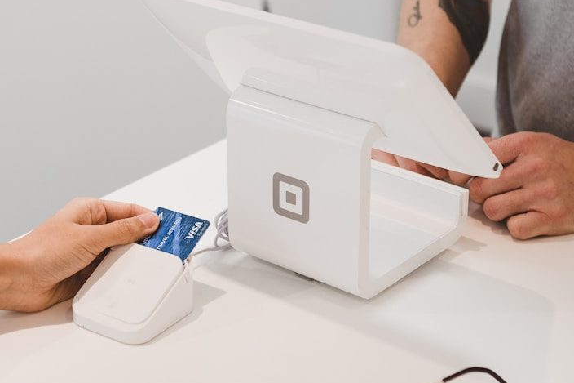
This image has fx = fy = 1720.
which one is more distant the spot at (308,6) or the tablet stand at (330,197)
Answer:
I think the spot at (308,6).
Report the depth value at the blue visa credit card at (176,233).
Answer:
Its depth is about 137 cm.
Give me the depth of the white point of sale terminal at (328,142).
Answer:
Looks like 129 cm.
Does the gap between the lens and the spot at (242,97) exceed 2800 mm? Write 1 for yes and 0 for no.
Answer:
0
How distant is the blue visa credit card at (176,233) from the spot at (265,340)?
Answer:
13 cm
